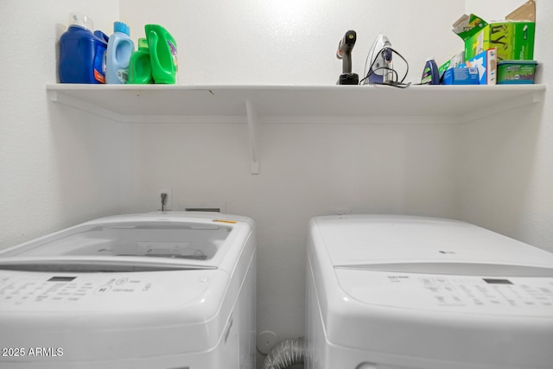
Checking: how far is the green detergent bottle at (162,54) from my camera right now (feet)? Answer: 4.2 feet.
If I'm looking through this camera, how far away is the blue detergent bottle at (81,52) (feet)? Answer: 4.1 feet.
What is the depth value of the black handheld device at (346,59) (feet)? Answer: 4.4 feet.
